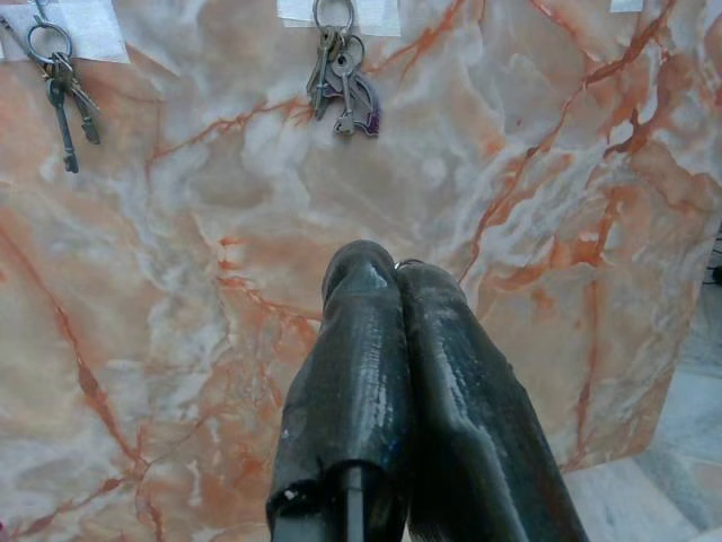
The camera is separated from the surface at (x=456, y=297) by 78 mm.
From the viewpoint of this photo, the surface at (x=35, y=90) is 316 mm away.
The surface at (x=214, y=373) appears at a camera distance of 461 mm.
